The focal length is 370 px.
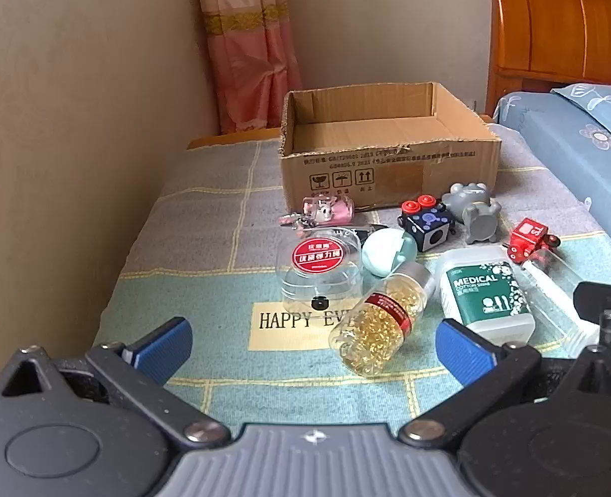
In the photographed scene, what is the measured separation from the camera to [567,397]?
6.1 cm

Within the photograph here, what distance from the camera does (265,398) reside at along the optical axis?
265mm

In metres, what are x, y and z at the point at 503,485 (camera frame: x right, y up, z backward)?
(0.030, -0.037, -0.044)

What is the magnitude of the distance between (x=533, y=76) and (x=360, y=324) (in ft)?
3.968

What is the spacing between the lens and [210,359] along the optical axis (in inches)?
11.72

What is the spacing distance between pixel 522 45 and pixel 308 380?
48.63 inches

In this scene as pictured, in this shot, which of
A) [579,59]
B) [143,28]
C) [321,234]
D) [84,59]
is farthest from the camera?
[579,59]

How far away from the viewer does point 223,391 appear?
0.893ft

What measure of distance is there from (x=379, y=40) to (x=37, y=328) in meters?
1.283

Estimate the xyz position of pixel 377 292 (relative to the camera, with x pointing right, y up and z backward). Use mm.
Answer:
(54, -33, -277)

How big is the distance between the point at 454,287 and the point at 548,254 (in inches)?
4.88

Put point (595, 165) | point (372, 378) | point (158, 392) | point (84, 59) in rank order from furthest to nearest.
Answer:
point (595, 165) → point (84, 59) → point (372, 378) → point (158, 392)

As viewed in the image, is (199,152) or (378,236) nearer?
(378,236)

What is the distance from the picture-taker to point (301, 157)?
38.1cm

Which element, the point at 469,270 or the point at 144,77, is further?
the point at 144,77

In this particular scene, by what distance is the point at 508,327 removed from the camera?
0.239m

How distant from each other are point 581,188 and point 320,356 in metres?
0.782

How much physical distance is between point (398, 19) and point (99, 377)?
1360mm

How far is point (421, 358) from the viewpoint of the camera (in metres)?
0.276

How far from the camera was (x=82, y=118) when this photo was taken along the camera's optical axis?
1.335 feet

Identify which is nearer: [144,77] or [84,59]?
[84,59]

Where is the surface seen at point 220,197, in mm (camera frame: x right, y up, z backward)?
(-112, 67, -482)

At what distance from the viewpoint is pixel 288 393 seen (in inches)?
10.51
